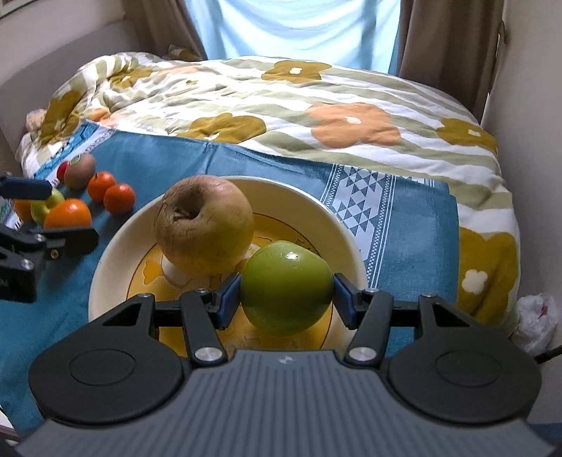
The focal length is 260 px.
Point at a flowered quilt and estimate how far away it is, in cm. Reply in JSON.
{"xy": [295, 108], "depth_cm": 77.2}
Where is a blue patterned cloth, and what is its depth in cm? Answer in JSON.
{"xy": [403, 223], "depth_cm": 22.7}
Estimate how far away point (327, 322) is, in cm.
16.7
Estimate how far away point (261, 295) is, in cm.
12.0
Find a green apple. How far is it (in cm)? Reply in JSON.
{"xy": [287, 284], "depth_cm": 11.8}
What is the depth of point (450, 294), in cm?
17.2
